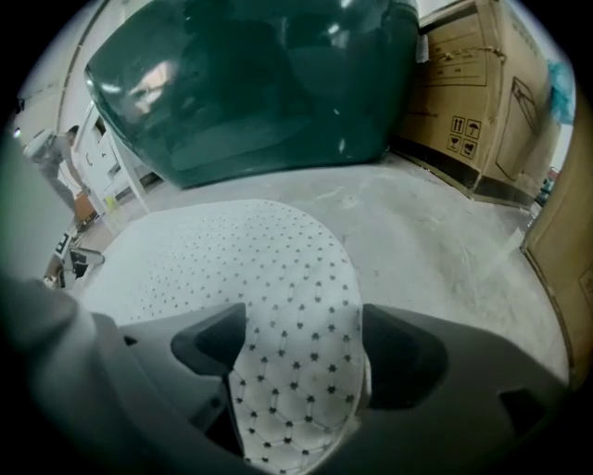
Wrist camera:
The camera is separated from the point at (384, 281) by 11.9 cm.
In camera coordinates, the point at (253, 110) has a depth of 22.5 cm.
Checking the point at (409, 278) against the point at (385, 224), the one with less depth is the point at (409, 278).
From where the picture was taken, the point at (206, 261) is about 15.4 cm away.
